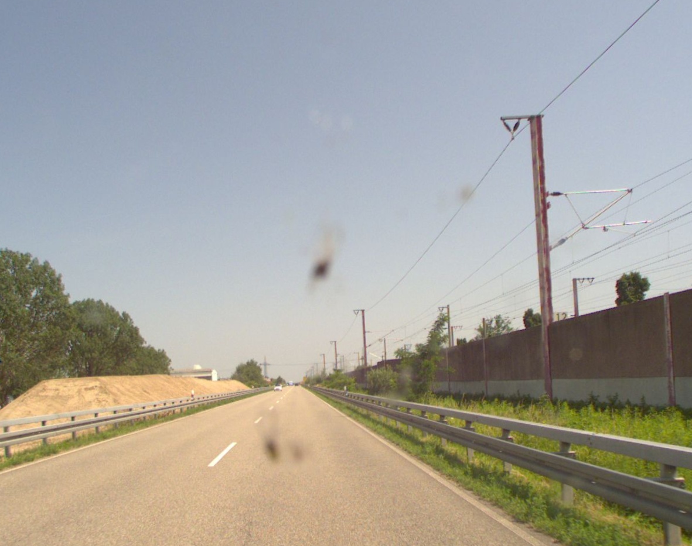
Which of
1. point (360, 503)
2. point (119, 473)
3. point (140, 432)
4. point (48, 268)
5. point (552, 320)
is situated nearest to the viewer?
point (360, 503)

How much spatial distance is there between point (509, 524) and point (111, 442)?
39.7 ft

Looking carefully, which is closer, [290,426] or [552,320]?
[290,426]

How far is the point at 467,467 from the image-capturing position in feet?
28.7

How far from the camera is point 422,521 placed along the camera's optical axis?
5.90m

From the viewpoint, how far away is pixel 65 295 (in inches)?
1560

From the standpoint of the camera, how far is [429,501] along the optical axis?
6.91 m

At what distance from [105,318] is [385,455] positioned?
176 feet

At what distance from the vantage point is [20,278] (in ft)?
114

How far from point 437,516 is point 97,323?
57.6 metres

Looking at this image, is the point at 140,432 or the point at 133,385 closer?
the point at 140,432

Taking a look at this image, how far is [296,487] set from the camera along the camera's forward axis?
7.83 metres

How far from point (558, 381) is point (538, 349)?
7.18 ft

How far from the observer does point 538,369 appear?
24379 mm

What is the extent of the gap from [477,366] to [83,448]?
23.4m

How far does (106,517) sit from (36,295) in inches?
1498

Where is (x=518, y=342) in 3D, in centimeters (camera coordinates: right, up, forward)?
(769, -318, 2662)

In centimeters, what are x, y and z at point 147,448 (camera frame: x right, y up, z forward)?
(-495, -424, 1317)

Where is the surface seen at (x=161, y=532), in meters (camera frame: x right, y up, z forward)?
(-1.93, -2.65, 5.40)

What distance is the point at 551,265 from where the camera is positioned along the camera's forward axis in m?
24.0

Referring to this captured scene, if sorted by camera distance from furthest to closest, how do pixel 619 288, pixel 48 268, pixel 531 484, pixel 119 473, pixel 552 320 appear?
pixel 619 288, pixel 48 268, pixel 552 320, pixel 119 473, pixel 531 484

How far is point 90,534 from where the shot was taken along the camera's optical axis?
5.32 meters

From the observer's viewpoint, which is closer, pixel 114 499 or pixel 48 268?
pixel 114 499
